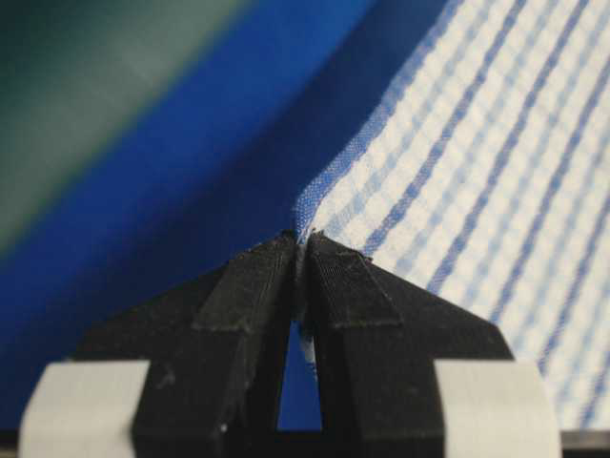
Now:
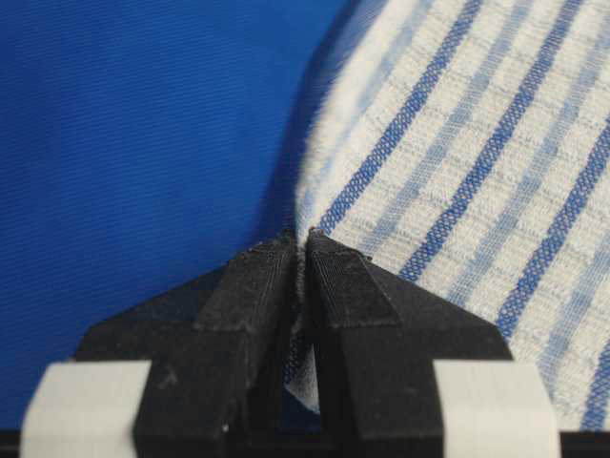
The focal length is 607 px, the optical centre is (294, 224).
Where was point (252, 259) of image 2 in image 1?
on the gripper
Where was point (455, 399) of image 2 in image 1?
on the gripper
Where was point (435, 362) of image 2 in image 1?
on the gripper
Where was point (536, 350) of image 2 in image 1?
out of view
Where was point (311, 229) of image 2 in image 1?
moved
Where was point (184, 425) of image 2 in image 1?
on the gripper
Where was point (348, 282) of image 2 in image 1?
on the gripper
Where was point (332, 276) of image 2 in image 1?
on the gripper
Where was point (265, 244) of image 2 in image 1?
on the gripper
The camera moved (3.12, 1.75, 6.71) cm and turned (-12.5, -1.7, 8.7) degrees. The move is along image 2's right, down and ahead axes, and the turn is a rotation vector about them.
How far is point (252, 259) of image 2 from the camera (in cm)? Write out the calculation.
In image 1: it moves with the camera, so can't triangulate
Estimated depth ≈ 12.3 cm
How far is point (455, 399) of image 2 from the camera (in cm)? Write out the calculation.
In image 1: it moves with the camera, so can't triangulate
Estimated depth ≈ 7.3 cm
